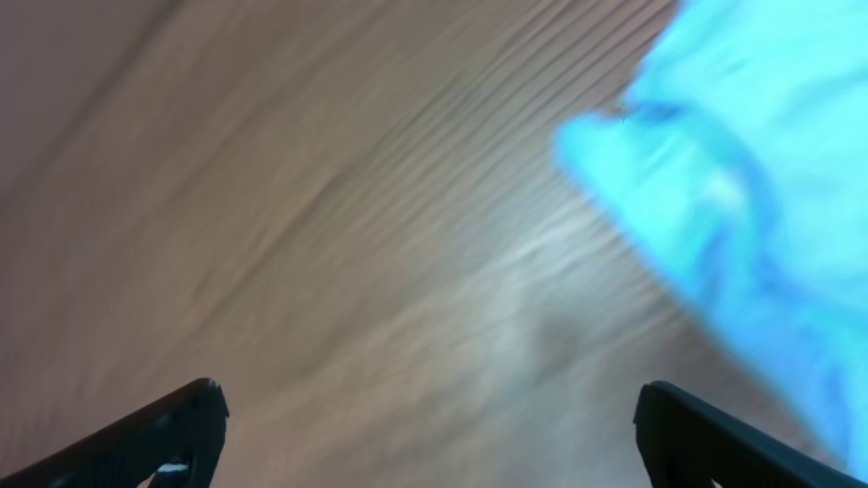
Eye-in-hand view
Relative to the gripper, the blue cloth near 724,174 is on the right.
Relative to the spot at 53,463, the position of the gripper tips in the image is higher.
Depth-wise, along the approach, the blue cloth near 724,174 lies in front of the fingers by 0.14 meters.
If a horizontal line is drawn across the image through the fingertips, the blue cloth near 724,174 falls above it.
